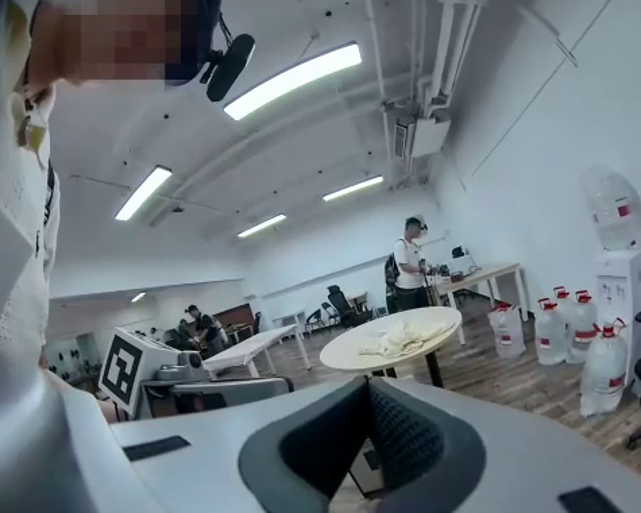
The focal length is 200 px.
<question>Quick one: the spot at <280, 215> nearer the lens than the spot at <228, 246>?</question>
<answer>yes</answer>
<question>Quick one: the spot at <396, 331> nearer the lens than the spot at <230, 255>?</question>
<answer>yes</answer>
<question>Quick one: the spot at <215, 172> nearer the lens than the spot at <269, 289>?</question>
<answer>yes</answer>
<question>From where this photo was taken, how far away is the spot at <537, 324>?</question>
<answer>103 cm or so.</answer>
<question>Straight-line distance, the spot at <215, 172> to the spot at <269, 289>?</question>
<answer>Around 391 cm, point to point.</answer>
